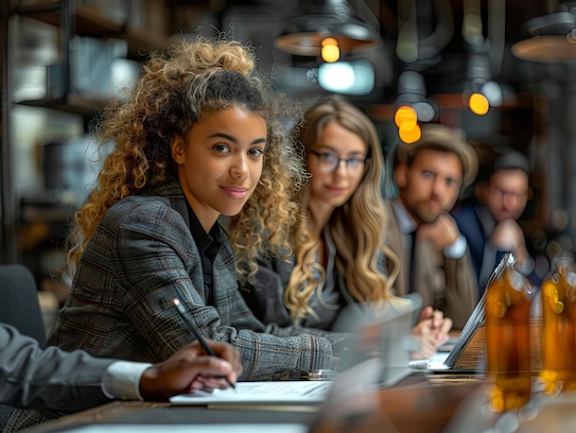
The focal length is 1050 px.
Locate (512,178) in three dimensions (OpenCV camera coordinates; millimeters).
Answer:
(1321, -221, 6140)

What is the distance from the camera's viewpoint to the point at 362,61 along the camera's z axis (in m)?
10.3

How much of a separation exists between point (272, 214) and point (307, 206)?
522 mm

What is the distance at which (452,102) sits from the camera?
9.26 meters

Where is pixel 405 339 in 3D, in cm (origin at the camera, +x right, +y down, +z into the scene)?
(17, 17, 147)

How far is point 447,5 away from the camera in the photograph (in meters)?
9.92

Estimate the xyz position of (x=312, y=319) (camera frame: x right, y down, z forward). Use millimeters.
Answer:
(70, 297, 3000)

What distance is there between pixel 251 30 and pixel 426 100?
149 inches

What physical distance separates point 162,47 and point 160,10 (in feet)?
0.84

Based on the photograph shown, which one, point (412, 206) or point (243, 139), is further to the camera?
point (412, 206)

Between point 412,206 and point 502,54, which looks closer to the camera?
point 412,206

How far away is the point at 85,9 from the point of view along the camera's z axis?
5.04 metres

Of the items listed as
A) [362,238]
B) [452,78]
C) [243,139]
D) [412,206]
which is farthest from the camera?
[452,78]

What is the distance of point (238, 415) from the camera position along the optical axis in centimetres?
149

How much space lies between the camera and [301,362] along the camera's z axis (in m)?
2.07

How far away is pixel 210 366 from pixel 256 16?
5.20m

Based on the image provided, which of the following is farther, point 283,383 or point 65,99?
point 65,99

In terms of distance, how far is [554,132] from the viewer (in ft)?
34.9

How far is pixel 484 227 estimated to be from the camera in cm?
583

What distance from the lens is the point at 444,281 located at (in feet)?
14.0

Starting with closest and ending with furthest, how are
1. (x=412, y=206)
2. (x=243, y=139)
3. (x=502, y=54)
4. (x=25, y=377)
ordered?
1. (x=25, y=377)
2. (x=243, y=139)
3. (x=412, y=206)
4. (x=502, y=54)

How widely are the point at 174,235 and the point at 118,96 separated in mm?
653

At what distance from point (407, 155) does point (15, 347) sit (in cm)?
322
